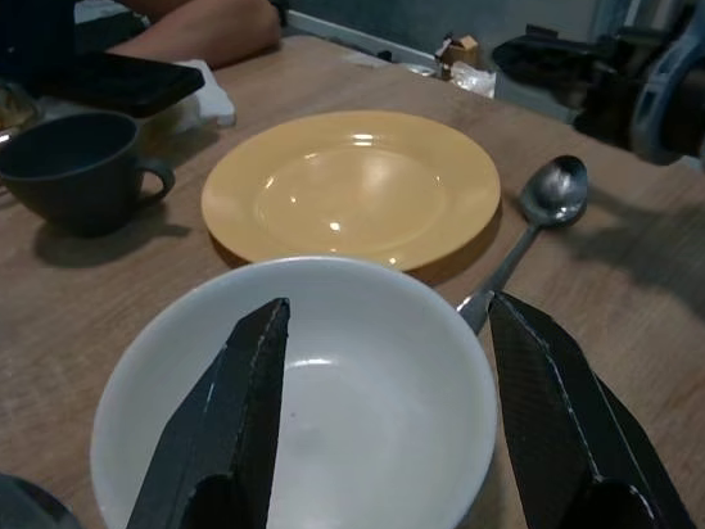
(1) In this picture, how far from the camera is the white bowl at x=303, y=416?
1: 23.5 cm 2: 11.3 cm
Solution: 1
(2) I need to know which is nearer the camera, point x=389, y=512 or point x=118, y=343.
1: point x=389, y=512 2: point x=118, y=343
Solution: 1
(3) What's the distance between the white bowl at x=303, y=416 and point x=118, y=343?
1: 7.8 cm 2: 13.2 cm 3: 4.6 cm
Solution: 2
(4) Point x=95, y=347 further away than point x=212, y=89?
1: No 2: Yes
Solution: 1
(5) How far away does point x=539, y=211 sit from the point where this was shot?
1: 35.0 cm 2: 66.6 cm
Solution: 1
